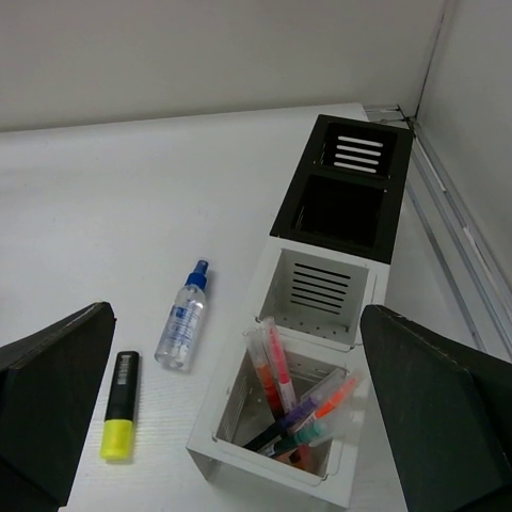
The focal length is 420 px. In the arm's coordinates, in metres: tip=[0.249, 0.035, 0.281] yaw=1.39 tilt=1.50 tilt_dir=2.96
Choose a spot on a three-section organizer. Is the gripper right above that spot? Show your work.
Three-section organizer: pixel (259, 475)
Going straight down, the gripper lands at: (252, 454)
Offset right in the image ≈ 0.006 m
Offset up in the image ≈ -0.026 m
Image right, in the arm's axes = (cos(yaw), sin(yaw)) = (cos(1.39), sin(1.39)) = (0.180, 0.984)
Image up, in the arm's axes = (-sin(yaw), cos(yaw)) = (-0.984, 0.180)
Move = offset right × image right + offset up × image up = 0.006 × (0.180, 0.984) + (-0.026) × (-0.984, 0.180) = (0.027, 0.001) m
Target = tip + move = (0.249, 0.035) + (0.027, 0.001) = (0.276, 0.036) m
Distance to move = √(0.027² + 0.001²) = 0.027 m
Lined up (within 0.02 m)? 0.027 ≥ 0.02, so no
